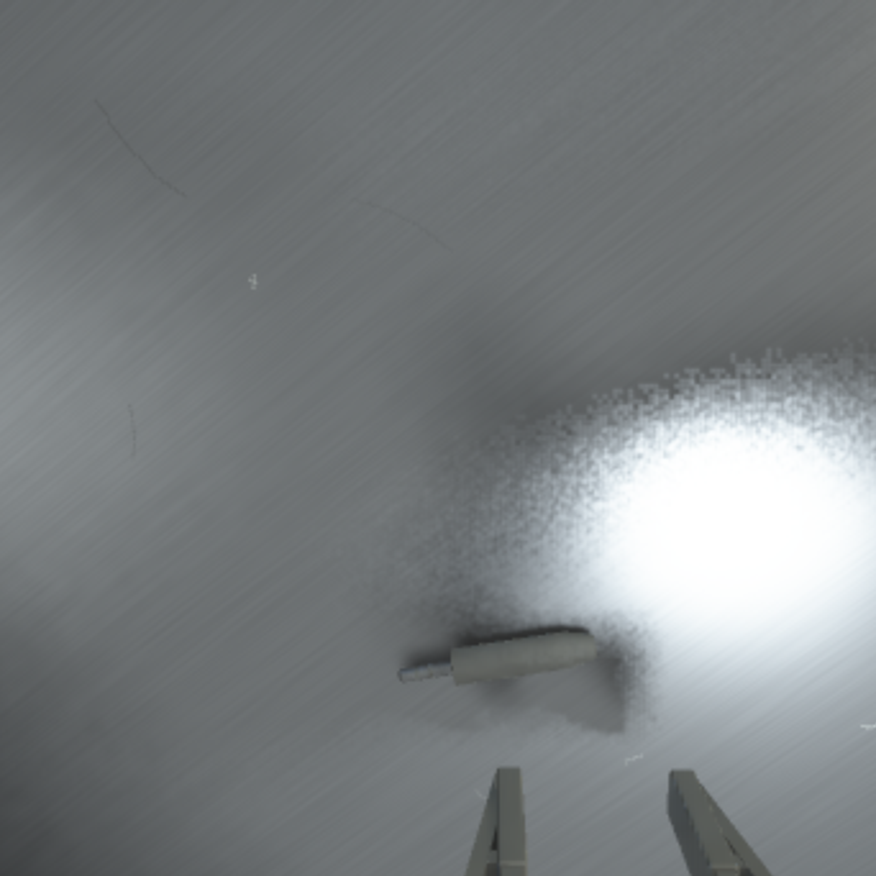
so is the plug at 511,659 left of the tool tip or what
Yes

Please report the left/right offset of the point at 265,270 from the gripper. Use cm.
7.8 to the left

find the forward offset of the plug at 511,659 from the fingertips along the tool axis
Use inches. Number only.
0.8

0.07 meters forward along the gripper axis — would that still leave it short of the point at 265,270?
No

